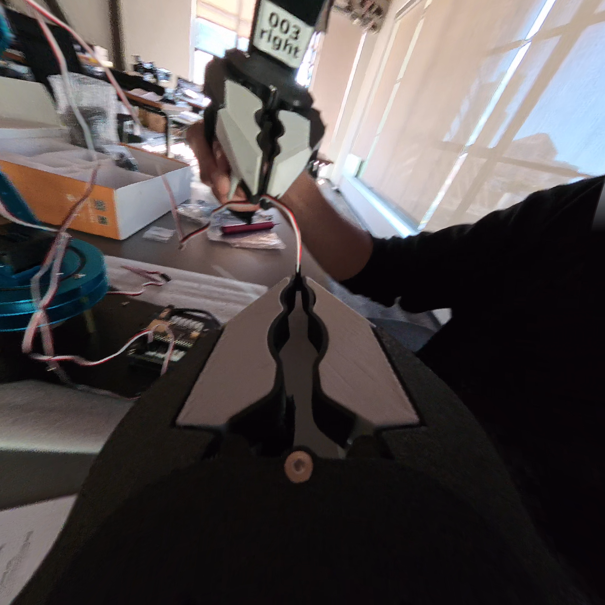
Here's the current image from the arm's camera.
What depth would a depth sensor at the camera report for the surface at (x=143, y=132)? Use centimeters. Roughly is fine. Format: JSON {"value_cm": 458}
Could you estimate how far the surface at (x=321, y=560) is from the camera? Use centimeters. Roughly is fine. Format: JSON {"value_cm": 4}
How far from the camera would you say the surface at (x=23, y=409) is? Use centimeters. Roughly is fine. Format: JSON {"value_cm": 21}
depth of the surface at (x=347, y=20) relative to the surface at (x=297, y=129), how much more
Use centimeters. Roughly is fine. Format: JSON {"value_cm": 447}
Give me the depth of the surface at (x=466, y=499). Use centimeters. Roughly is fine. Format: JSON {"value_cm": 5}
